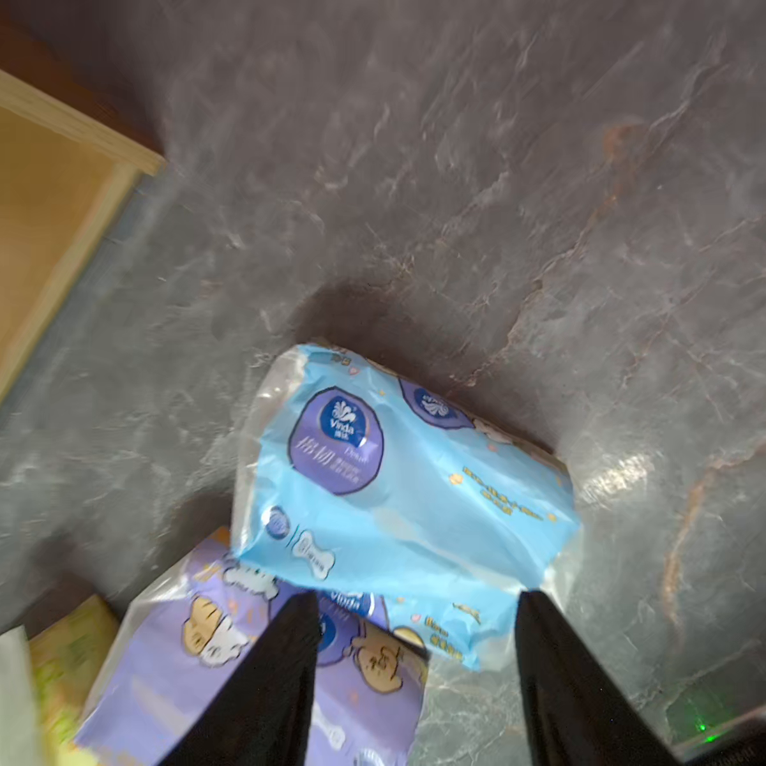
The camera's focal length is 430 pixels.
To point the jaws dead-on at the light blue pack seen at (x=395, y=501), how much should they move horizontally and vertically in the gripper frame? Left 0.008 m, down 0.038 m.
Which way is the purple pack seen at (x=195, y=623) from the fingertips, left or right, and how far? Left 0.104 m.
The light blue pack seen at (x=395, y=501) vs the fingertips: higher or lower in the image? Higher.
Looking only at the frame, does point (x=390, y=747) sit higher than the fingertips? No.
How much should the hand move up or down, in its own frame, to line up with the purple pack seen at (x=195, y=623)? Down 0.102 m.
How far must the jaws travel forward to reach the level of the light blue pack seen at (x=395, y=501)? Approximately 0.078 m.
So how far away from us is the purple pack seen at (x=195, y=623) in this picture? Approximately 0.205 m.
